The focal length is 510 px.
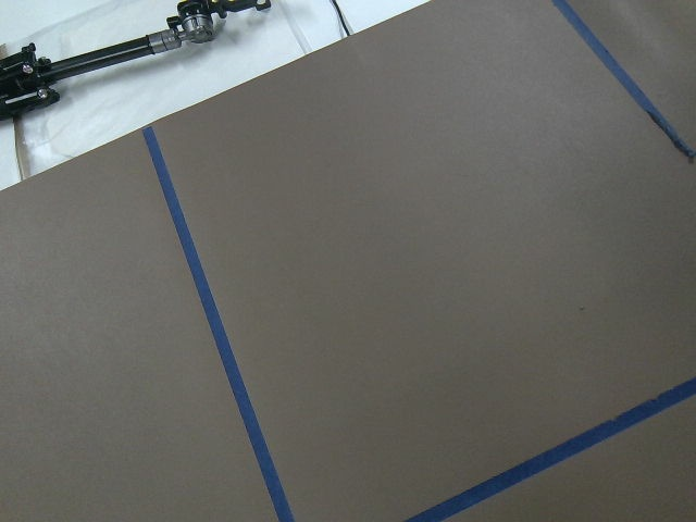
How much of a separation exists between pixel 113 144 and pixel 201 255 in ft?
0.50

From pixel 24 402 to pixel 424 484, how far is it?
318mm

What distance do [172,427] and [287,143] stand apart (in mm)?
257

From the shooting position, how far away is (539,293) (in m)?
0.39

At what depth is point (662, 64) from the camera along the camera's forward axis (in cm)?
43.9

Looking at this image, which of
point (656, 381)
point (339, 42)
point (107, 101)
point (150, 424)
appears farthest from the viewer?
point (107, 101)

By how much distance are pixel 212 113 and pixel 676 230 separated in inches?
16.06

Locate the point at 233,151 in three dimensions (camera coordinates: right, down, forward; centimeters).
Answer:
(-10.5, -10.2, 46.0)

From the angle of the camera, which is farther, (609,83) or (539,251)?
(609,83)

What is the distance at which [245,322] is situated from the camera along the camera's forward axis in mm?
405

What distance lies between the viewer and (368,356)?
38.5 cm

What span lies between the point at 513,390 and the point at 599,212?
159 millimetres

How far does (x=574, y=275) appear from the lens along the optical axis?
15.24 inches

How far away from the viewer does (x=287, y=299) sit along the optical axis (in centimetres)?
40.7

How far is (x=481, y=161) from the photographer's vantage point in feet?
1.41

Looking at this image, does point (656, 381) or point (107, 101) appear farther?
point (107, 101)

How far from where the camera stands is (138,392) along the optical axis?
0.40 m

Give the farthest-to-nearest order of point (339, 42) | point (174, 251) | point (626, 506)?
point (339, 42) → point (174, 251) → point (626, 506)

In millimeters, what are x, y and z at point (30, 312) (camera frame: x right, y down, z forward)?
(-269, 41, 428)

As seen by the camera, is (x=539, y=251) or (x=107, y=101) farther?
(x=107, y=101)

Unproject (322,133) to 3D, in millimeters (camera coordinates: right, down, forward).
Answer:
(-23, -118, 455)

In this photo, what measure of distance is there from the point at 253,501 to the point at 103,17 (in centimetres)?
63.3

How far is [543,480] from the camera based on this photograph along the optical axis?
34.3cm
